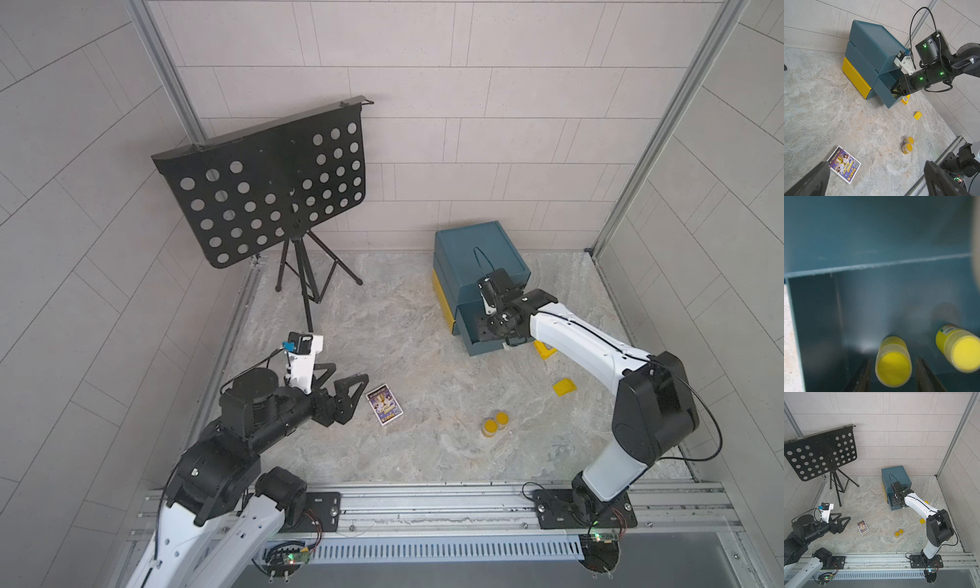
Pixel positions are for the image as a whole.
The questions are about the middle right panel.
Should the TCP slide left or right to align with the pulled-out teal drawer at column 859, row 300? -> left
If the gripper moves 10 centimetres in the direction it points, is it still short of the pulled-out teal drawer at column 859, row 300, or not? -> no
